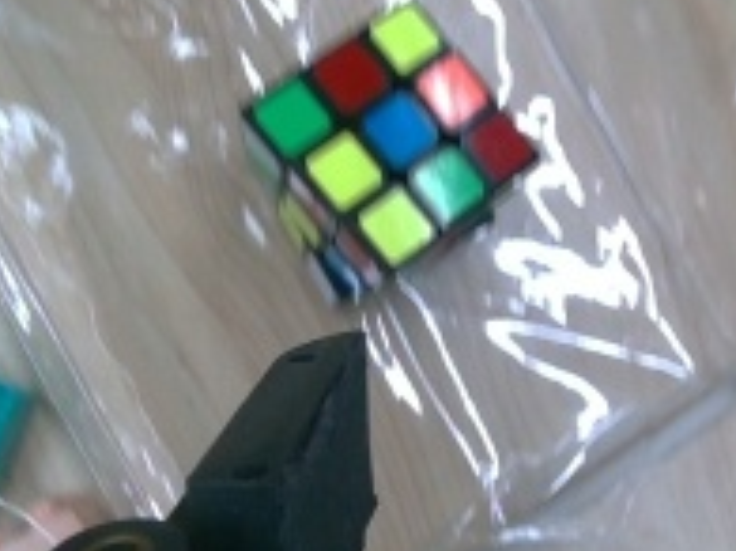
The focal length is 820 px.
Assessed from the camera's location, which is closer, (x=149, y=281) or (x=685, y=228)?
(x=149, y=281)

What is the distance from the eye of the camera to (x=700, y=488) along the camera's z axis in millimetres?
264

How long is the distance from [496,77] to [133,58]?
0.374 ft

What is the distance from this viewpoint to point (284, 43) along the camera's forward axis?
0.275 meters

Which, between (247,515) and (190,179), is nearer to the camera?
(247,515)

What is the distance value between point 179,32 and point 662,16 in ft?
0.548

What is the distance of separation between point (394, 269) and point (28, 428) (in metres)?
0.117

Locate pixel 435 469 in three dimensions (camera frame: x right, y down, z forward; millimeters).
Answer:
(22, 61, 256)

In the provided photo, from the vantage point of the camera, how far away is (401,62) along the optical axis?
8.53 inches

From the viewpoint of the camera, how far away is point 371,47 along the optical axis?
217mm

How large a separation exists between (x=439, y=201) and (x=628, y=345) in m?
0.101

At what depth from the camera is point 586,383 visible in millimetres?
266

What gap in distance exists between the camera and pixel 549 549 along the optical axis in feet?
0.837

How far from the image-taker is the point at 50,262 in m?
0.256

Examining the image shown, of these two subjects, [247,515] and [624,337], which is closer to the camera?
[247,515]

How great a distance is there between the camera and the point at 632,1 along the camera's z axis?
0.294 m

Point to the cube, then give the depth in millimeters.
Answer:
[383, 145], 212 millimeters

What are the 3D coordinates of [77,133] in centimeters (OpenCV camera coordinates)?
(-8.4, -4.1, 26.3)
